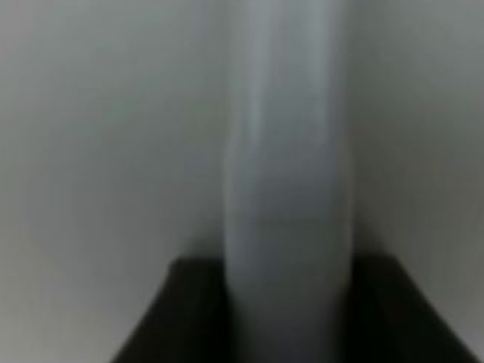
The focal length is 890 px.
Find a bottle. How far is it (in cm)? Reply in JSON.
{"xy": [289, 166], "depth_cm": 10.6}
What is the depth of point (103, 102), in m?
0.105
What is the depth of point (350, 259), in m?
0.111
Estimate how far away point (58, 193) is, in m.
0.107
